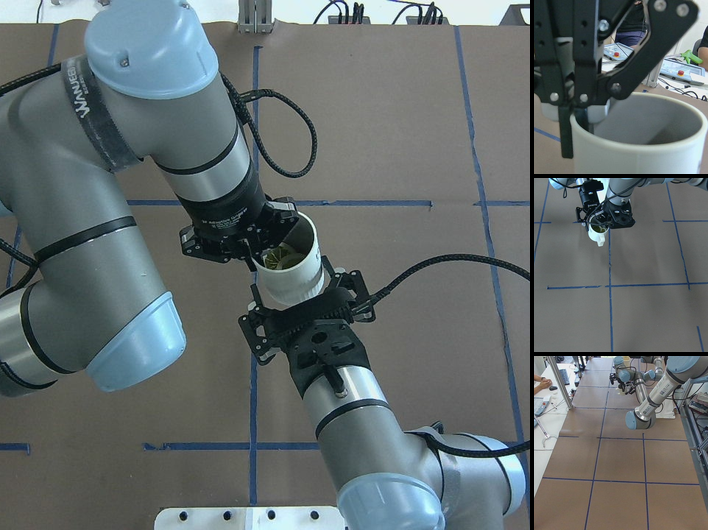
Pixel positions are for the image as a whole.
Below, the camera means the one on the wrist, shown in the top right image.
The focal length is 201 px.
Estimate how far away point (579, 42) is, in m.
0.107
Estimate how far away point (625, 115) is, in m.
0.182
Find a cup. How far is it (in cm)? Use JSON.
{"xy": [635, 166], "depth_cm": 10.4}
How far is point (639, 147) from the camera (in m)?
0.101
